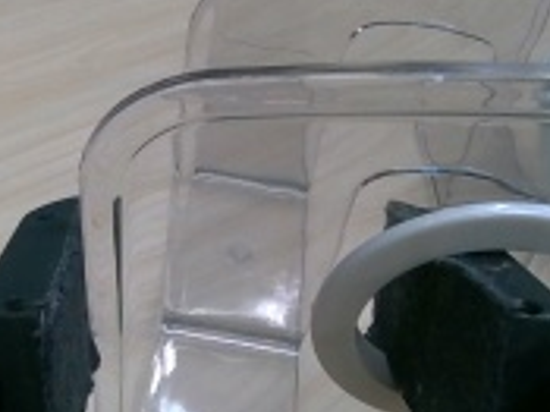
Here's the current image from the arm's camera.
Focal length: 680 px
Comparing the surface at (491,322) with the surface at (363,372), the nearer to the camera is the surface at (491,322).
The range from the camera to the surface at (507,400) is seventy-seven millimetres.
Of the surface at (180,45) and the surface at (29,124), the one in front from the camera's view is the surface at (29,124).
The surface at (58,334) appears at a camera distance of seventy-five millimetres.
